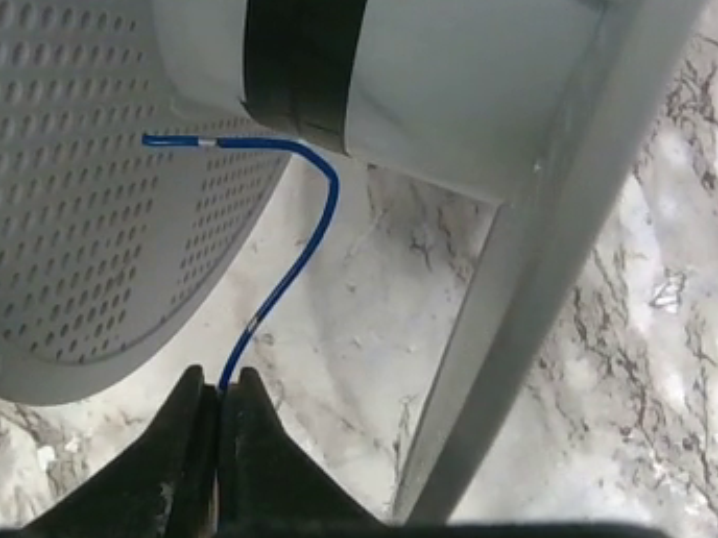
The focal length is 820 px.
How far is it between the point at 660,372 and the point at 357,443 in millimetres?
89

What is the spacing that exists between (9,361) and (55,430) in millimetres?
168

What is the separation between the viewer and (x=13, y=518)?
0.898ft

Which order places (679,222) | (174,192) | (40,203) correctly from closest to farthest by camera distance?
(40,203), (174,192), (679,222)

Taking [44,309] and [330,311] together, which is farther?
[330,311]

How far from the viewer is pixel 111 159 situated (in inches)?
4.87

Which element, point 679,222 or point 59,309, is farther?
point 679,222

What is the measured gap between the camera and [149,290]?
15.7 centimetres

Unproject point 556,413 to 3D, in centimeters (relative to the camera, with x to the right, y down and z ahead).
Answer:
(5.6, 4.2, 24.4)

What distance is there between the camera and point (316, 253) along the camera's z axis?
0.251 metres

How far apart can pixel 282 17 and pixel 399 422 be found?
16.2 cm

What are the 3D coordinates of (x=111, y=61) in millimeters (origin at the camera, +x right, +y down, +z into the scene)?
(-35, -30, 114)

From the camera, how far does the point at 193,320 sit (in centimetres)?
25.7

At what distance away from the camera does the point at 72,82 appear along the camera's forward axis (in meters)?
0.107

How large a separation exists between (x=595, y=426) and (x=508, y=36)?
16.2 cm

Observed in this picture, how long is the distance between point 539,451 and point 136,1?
0.181 metres

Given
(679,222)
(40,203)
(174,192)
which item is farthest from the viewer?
(679,222)

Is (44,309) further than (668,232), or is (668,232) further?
(668,232)

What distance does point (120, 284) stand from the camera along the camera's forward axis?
0.469ft

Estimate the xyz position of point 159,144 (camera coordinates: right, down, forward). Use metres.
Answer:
(-0.034, -0.021, 0.136)

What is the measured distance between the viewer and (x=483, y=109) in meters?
0.114

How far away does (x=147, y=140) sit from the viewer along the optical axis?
13.2 centimetres
